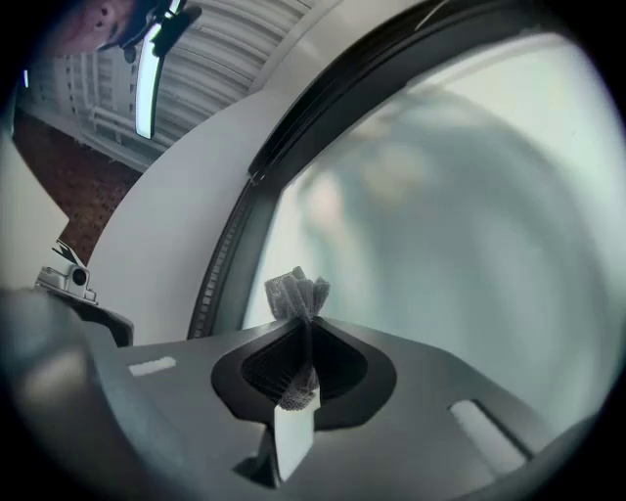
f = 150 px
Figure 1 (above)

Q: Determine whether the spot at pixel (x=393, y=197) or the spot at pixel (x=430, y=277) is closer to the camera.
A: The spot at pixel (x=430, y=277)
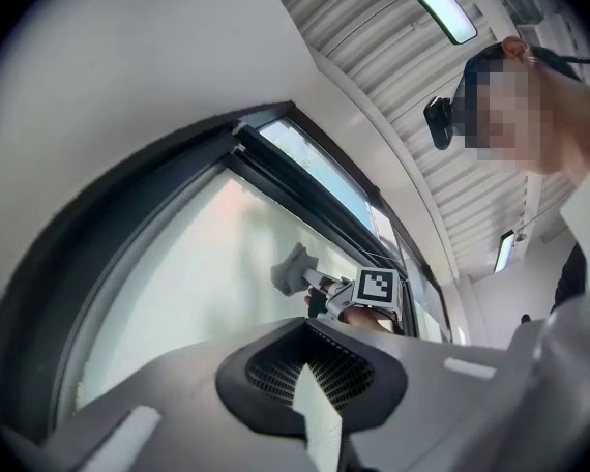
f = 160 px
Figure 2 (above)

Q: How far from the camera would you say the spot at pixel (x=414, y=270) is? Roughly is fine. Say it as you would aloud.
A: One hundred fifty-one centimetres
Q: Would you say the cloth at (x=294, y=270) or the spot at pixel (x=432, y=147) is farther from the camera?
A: The spot at pixel (x=432, y=147)
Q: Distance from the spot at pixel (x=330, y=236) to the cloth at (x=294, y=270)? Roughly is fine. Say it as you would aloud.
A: Twenty-two centimetres
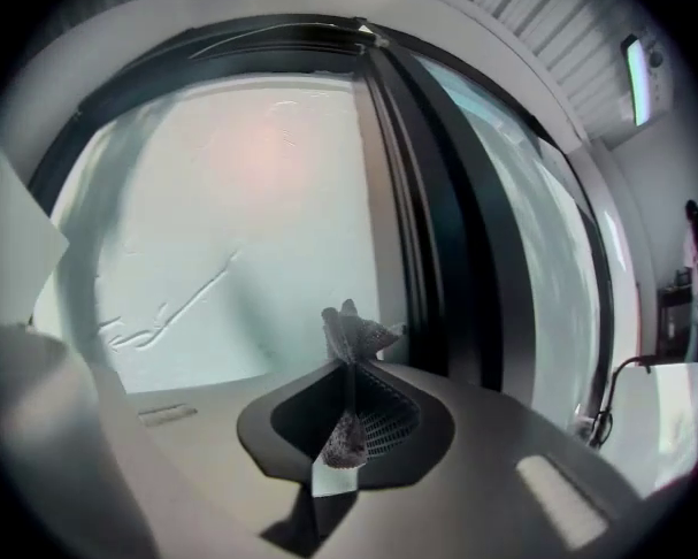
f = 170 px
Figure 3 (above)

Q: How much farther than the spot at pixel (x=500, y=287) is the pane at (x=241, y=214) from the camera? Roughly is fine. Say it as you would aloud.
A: Seven centimetres
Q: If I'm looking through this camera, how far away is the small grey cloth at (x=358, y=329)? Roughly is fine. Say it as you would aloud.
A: Eleven centimetres
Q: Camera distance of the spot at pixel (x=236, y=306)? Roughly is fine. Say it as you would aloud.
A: Fifteen centimetres
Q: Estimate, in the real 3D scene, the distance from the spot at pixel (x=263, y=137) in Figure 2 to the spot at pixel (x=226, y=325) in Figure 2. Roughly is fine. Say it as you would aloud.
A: Forty-one centimetres
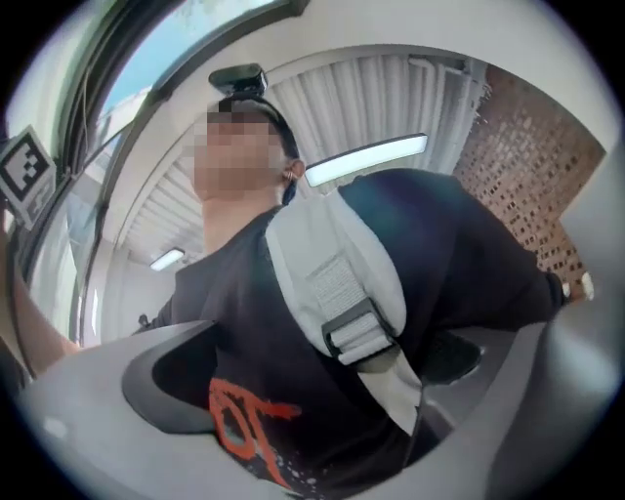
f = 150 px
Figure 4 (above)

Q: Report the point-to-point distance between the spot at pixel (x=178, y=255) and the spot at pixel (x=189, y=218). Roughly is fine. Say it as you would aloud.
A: Sixty-five centimetres
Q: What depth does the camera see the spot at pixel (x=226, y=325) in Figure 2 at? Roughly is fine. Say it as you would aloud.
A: Twenty-two centimetres
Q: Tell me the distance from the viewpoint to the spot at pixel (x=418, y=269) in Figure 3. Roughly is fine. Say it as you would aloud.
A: Twelve centimetres
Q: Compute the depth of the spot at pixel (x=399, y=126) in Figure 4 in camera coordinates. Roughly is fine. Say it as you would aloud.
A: One hundred thirty-two centimetres
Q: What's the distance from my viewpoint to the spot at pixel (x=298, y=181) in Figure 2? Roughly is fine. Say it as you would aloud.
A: Thirty-nine centimetres
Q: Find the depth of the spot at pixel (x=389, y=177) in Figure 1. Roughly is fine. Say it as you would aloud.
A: Fourteen centimetres
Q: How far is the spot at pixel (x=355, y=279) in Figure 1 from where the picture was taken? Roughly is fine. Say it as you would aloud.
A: Thirteen centimetres
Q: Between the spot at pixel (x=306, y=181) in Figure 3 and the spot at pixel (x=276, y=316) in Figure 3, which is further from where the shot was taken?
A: The spot at pixel (x=306, y=181) in Figure 3
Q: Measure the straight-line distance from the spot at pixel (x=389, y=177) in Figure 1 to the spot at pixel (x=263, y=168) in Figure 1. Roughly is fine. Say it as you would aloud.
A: Thirty-one centimetres
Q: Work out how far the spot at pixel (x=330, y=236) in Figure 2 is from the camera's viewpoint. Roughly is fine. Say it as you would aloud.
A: Fifty centimetres
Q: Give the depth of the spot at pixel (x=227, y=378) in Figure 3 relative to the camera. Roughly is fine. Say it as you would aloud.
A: Fourteen centimetres
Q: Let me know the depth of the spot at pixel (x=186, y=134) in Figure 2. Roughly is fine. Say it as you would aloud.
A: Twenty-two centimetres
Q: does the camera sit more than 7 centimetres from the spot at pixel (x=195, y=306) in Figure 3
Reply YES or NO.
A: YES
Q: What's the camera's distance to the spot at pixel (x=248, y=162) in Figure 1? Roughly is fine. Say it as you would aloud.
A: Forty-nine centimetres
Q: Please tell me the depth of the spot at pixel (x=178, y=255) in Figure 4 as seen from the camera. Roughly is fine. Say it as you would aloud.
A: One hundred eighty-seven centimetres
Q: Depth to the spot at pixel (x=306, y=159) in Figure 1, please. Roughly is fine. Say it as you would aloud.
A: Thirty-four centimetres
